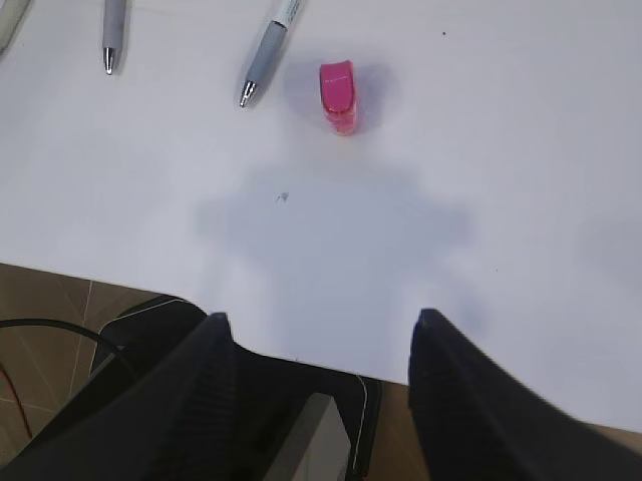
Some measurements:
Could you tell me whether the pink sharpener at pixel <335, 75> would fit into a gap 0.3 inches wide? No.
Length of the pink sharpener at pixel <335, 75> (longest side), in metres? 0.04 metres.
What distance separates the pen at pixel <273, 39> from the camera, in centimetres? 31 centimetres.
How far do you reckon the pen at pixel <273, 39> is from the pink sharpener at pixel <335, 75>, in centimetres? 6 centimetres.
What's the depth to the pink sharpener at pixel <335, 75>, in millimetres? 276 millimetres.
